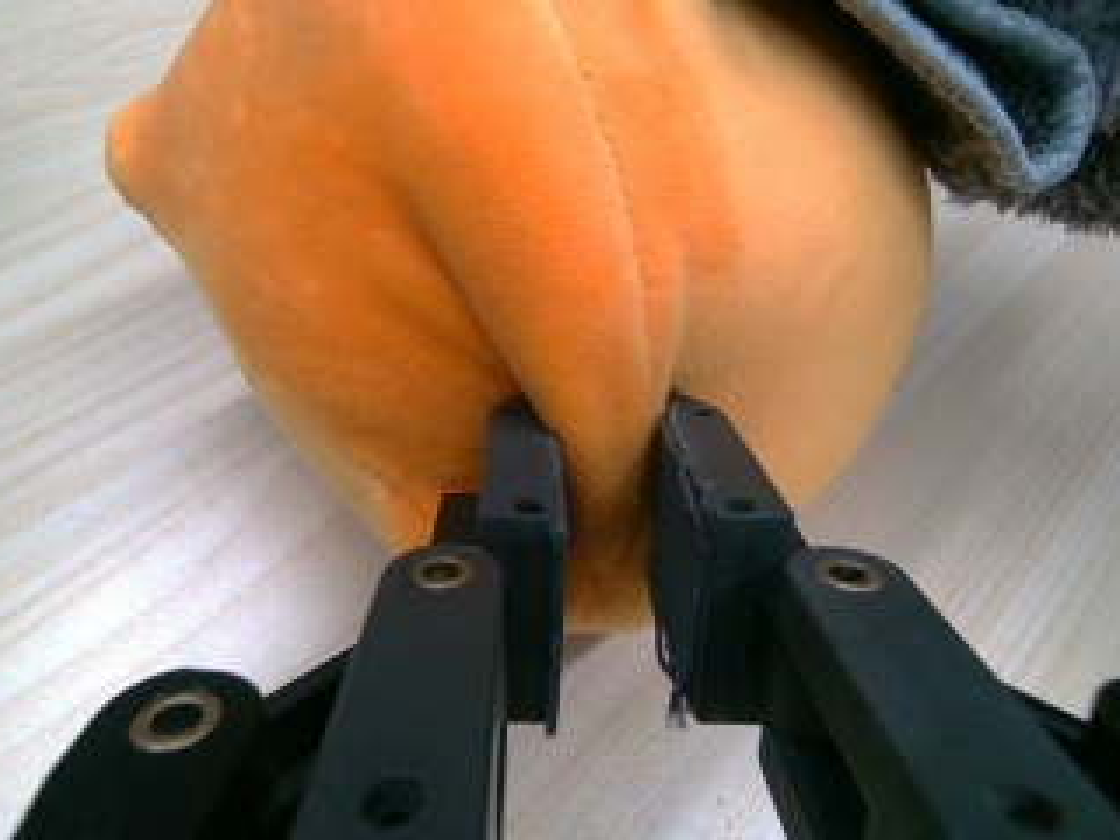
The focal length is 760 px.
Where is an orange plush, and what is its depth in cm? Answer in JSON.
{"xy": [558, 201], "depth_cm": 8.0}
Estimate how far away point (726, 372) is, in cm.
9.8
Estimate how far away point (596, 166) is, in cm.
8.0
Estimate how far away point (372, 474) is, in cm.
11.1
